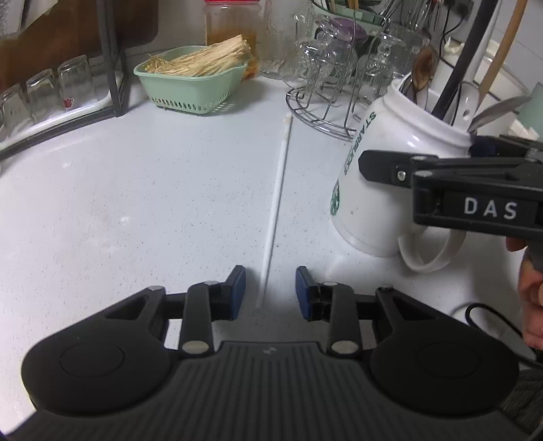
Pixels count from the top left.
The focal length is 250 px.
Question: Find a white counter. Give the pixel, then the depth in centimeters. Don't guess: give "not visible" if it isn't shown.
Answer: <153, 204>, 21 centimeters

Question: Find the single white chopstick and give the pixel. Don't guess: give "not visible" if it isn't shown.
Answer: <277, 204>

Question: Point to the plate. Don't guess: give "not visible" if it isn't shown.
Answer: not visible

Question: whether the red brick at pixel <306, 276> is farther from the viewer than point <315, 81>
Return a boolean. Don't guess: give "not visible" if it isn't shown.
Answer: not visible

